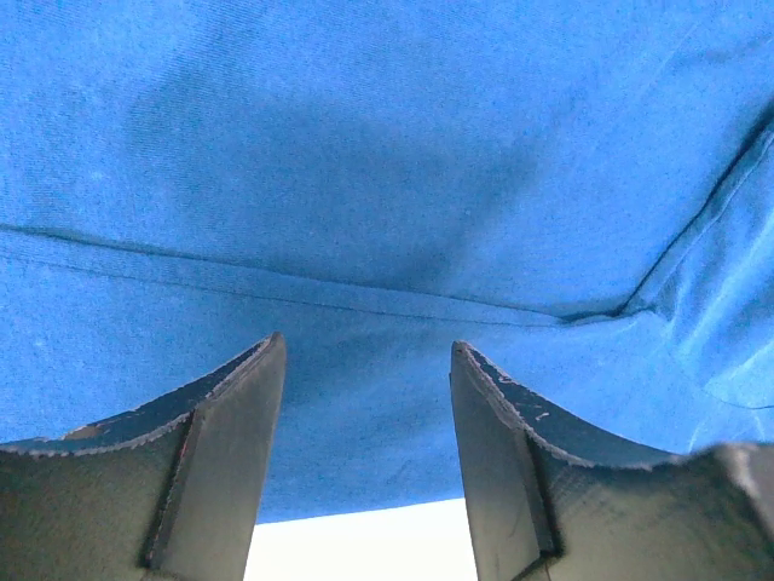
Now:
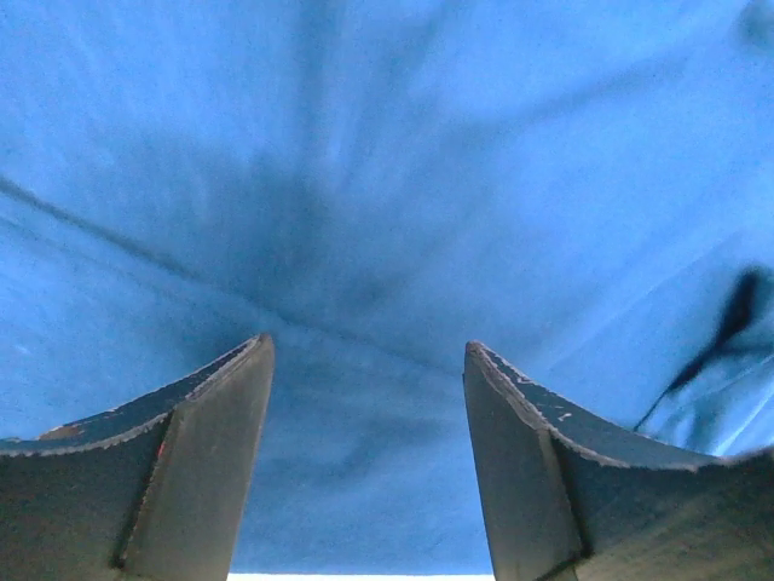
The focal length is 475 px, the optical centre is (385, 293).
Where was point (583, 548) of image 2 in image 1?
on the gripper
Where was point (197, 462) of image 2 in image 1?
on the gripper
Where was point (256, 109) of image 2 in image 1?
[52, 397]
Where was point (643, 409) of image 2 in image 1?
hidden
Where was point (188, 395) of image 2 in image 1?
on the gripper
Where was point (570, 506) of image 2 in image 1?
on the gripper
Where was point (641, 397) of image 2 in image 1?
hidden
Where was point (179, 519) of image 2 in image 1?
on the gripper
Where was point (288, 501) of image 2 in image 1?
out of view
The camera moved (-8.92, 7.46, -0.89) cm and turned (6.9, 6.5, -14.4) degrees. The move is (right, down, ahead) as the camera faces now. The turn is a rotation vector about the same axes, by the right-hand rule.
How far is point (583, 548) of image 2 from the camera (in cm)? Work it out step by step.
Match in image 1: it moves with the camera, so can't triangulate
Estimated depth ≈ 6.2 cm
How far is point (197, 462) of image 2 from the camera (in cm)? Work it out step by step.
Match in image 1: it moves with the camera, so can't triangulate
Estimated depth ≈ 9.2 cm
